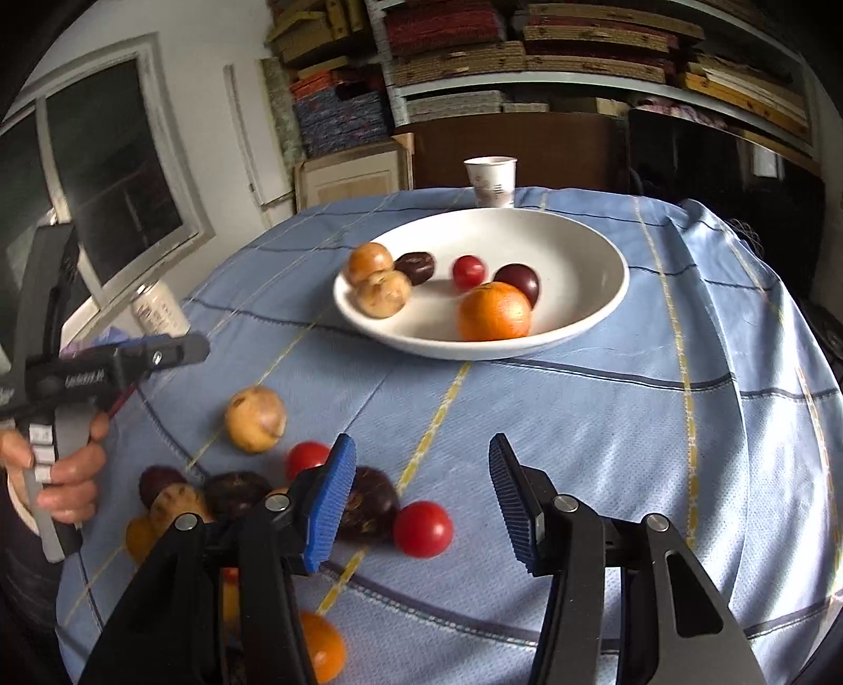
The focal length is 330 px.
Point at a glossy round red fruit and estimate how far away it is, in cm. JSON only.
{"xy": [469, 270], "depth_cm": 25.3}
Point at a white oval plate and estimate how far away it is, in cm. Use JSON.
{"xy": [584, 274], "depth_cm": 26.6}
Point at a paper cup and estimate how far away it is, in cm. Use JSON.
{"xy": [490, 174], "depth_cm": 39.4}
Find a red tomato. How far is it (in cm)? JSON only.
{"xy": [422, 529], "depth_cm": 12.6}
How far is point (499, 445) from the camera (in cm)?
11.2
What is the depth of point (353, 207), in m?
0.610
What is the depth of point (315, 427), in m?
0.205
